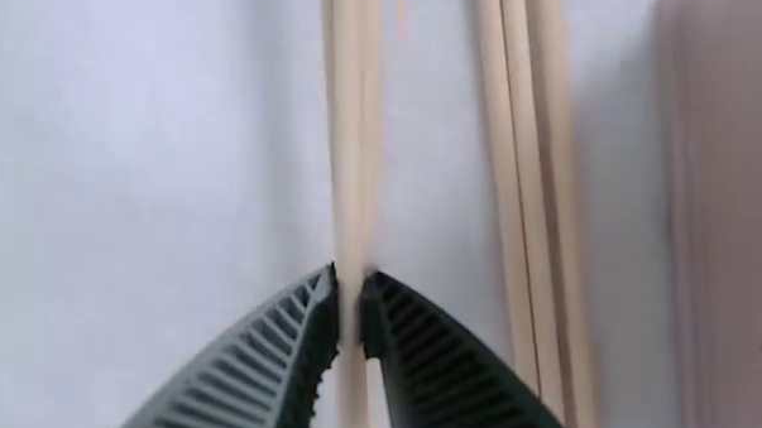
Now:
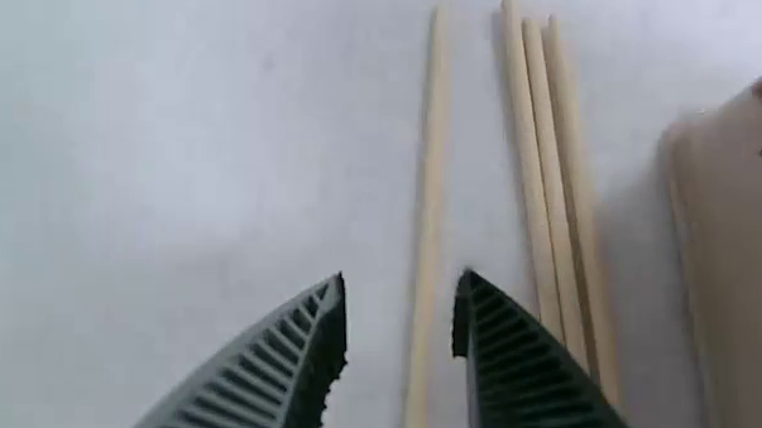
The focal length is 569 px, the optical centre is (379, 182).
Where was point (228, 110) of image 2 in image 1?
[118, 1]
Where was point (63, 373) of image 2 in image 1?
out of view
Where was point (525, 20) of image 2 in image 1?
out of view
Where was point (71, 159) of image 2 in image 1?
out of view
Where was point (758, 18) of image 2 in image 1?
out of view
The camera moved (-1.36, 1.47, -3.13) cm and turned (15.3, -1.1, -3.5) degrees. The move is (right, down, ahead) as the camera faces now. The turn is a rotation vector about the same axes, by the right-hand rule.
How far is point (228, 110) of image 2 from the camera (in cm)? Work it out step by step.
In image 1: (118, 1)
Lens distortion: small
Without the rotation = (118, 1) rotated by (-15.3, 1.1, 3.5) degrees = (150, 145)
Disparity in x = 150 − 228 = -78 px
Pixels from centre = 150 − 379 = -229 px
Depth = (focal length × move right − pixels from centre × move ahead) / disparity = (569 × (-1.36) − (-229) × (-3.13)) / (-78) = (-773.84 − 716.77) / (-78) = -1490.61 / (-78) = 19.1 cm
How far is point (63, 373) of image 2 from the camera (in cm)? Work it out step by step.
In image 1: out of view, so can't triangulate
Depth ≈ 17.6 cm
